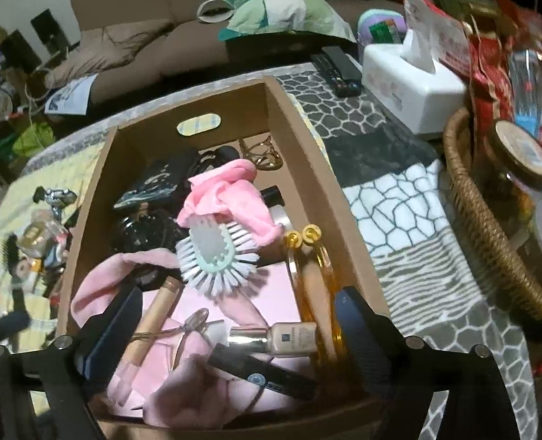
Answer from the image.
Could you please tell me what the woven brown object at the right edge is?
A wicker basket.
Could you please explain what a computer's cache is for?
A cache keeps frequently used data close at hand so the computer can access it more quickly.
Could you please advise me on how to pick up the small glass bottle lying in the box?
Grip it gently around its sides and lift it slowly, so that the glass doesn't crack or slip.
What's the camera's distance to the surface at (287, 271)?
Approx. 20.8 cm.
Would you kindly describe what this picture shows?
An open cardboard box of assorted household items sits on a cloth-covered table, with black gripper fingers in the foreground, a wicker basket to the right and a brown sofa behind.
